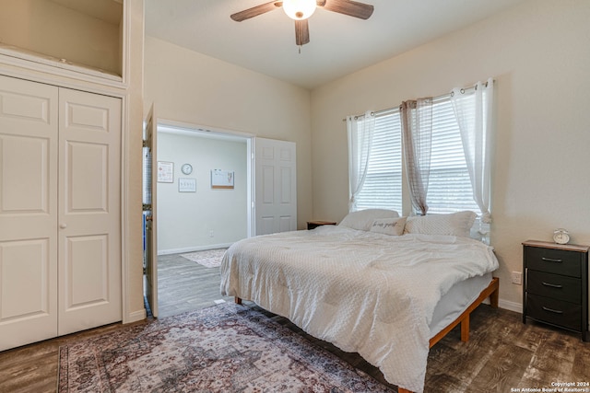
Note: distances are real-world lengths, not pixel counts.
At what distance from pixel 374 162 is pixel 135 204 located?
119 inches

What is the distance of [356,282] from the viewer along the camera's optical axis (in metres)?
1.76

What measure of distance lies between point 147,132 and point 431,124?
10.5 feet

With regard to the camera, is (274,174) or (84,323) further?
(274,174)

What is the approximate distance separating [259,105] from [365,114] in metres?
1.60

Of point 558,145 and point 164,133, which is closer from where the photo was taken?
point 558,145

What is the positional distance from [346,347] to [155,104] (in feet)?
8.20

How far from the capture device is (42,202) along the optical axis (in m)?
2.18

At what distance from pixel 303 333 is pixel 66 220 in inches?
82.3

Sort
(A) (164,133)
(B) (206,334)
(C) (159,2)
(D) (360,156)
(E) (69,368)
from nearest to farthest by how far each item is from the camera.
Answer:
(E) (69,368), (B) (206,334), (C) (159,2), (D) (360,156), (A) (164,133)

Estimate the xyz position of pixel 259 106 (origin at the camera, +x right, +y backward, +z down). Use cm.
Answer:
(-54, -438, -138)

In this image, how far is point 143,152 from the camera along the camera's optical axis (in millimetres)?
2748

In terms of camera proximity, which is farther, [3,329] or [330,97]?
[330,97]

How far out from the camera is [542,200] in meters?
2.62

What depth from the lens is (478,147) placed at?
2.97 metres

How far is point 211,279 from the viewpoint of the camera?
3916 millimetres

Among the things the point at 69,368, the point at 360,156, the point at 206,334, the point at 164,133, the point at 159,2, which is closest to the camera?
the point at 69,368

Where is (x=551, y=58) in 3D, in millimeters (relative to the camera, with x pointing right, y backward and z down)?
(2328, -2590, -1254)

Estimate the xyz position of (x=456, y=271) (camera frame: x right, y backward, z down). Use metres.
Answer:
(1.05, -1.85, 0.48)

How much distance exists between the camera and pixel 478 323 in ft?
8.21

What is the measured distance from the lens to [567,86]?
2.50 meters

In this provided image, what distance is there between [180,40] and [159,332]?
10.6 ft

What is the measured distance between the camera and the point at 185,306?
2.93 meters
